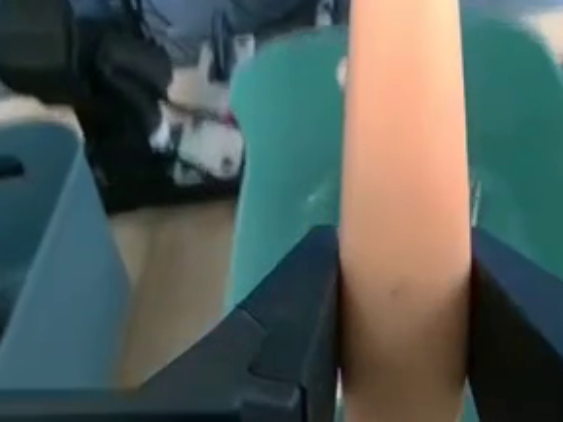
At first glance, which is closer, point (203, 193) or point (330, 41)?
point (330, 41)

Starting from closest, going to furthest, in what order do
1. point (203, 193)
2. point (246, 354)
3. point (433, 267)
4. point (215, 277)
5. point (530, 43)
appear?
1. point (246, 354)
2. point (433, 267)
3. point (530, 43)
4. point (215, 277)
5. point (203, 193)

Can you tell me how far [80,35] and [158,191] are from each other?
5.48 inches

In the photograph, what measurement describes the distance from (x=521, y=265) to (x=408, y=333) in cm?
1.9

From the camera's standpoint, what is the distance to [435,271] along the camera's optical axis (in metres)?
0.09

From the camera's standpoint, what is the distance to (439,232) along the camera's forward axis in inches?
3.53

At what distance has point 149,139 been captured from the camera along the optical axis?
481mm

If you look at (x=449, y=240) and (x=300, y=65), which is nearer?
(x=449, y=240)

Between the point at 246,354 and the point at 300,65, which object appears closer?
the point at 246,354

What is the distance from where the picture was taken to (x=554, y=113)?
0.32 m

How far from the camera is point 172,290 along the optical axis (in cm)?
44.3

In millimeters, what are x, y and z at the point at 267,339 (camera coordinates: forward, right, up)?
(70, -1, -14)

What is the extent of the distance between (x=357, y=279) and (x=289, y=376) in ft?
0.10

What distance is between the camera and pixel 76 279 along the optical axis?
34.9cm

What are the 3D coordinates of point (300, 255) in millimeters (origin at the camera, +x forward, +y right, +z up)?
(94, 3, -6)

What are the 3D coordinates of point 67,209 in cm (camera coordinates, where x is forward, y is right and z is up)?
(33.9, -10.8, 0.2)

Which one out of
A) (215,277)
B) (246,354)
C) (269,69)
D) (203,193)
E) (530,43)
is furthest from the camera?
(203,193)

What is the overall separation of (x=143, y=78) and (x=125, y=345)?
174mm

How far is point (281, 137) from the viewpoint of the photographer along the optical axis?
41.4 cm

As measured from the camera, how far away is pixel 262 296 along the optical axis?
8.1 cm

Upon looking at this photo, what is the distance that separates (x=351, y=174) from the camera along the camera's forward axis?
3.79 inches

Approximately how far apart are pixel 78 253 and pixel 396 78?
287 mm
